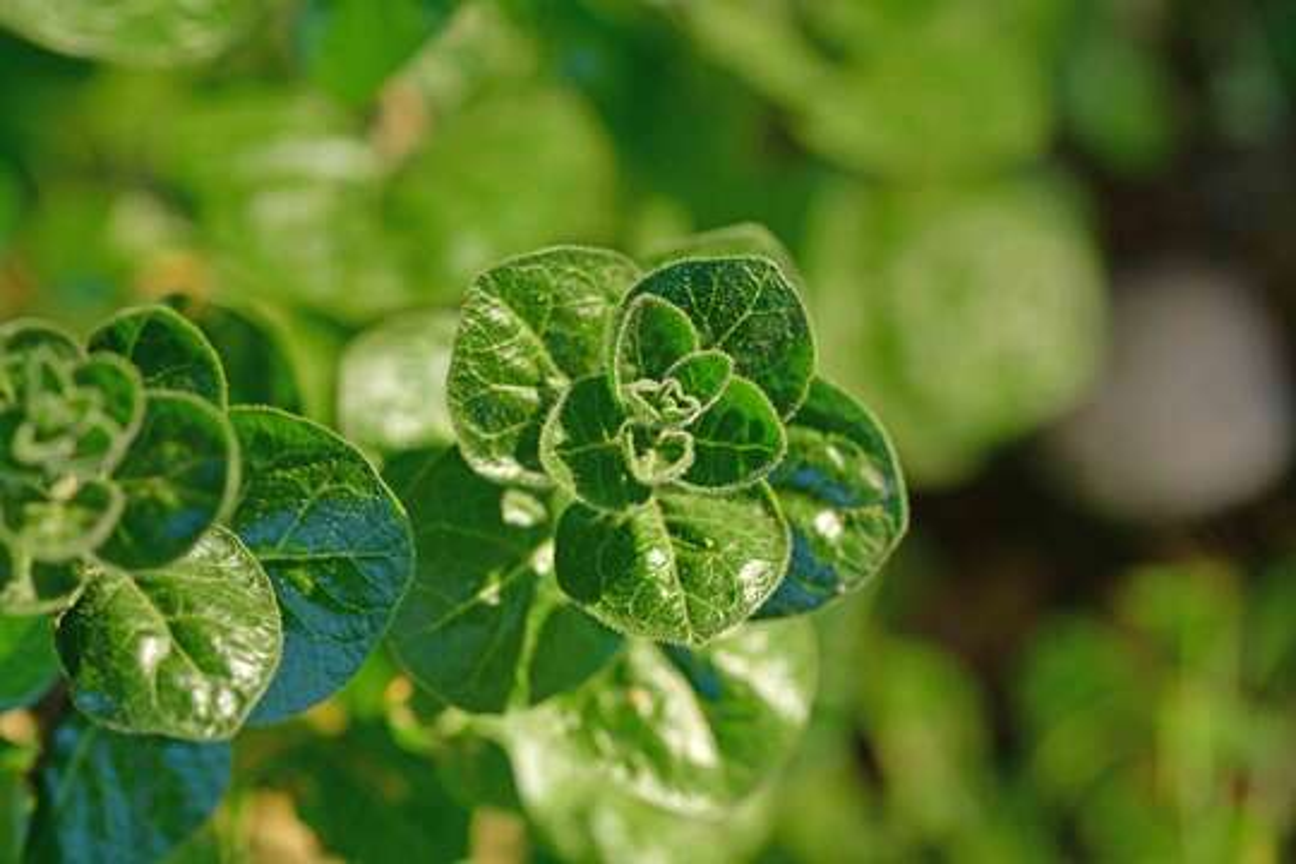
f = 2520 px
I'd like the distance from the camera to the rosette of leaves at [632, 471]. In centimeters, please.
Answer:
Roughly 36.5 cm.
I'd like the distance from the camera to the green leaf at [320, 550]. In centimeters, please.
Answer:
Roughly 36.7 cm.
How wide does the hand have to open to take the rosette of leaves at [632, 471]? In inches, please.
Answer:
3.0 in wide.
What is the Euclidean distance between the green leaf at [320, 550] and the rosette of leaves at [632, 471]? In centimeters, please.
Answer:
About 4.7 cm, straight-line.
